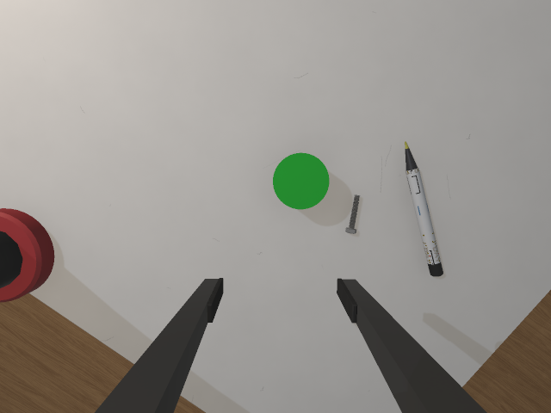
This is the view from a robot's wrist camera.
(1) The marker: how far in front of the fingers, along the direction the hand points? [meters] Format: JSON
Solution: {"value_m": 0.14}
(2) Given the wrist camera frame, should the end effector be moved up or down to point directly at the bolt? Format: JSON
Solution: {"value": "up"}
(3) Give me the range from the camera to the cylinder. [meters] Format: JSON
Solution: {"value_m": 0.26}
(4) Is the gap between the fingertips and the spot at (463,251) smaller than 0.1 m? Format: JSON
Solution: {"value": false}
(5) How far should I advance the hand so its fingertips are level with the bolt? [meters] Format: JSON
Solution: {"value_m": 0.14}
(6) How much farther forward along the approach axis is the spot at (470,17) than the fingertips? [meters] Format: JSON
Solution: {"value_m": 0.15}
